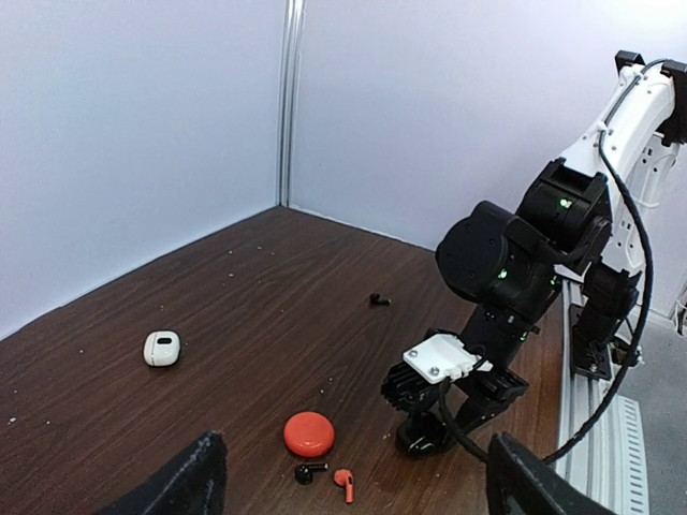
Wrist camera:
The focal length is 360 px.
Q1. Distance of point 283,155 from the lens? Measure in centimeters.
A1. 89.9cm.

Q2. I want to know how far point 342,151 is from the camera. Measure in centimeters.
A2. 83.5cm.

Q3. What distance separates point 262,52 from the camera? Measure in centimeters.
A3. 71.7cm.

Q4. distance camera point 321,339
Measure in centimeters.
A4. 47.4cm.

